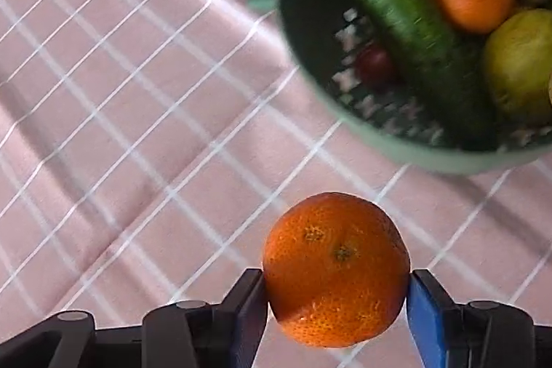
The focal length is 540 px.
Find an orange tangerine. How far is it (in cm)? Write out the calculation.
Pixel: (335, 279)
Endpoints: (311, 196), (360, 343)
Apparent span = sqrt((360 - 311)^2 + (343 - 196)^2) = 155 px
Physical span: about 4.4 cm
Depth = focal length * physical span / apparent span = 540 * 4.4 / 155 = 15.3 cm
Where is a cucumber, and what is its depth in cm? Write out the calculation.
Pixel: (404, 25)
Endpoints: (387, 51), (441, 10)
Apparent span = sqrt((441 - 387)^2 + (51 - 10)^2) = 68 px
Physical span: about 3.7 cm
Depth = focal length * physical span / apparent span = 540 * 3.7 / 68 = 29.4 cm
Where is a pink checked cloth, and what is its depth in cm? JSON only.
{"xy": [85, 75], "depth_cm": 35.8}
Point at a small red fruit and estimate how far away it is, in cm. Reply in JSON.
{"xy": [374, 61], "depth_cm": 31.2}
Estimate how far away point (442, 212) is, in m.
0.296
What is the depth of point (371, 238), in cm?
14.7
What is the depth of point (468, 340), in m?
0.110
